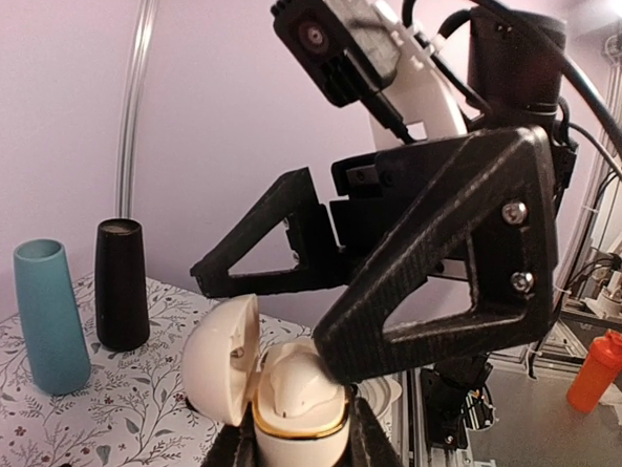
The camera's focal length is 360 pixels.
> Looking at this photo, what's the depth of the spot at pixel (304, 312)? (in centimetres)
That's 77.2 cm.
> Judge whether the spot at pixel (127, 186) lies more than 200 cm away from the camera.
No.
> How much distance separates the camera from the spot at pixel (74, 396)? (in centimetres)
40.4 cm from the camera.
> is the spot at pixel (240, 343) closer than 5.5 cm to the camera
No.
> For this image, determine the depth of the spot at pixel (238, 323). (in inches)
Somewhere near 3.0 in.
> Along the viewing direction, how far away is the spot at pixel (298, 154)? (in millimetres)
I'd say 695 mm.
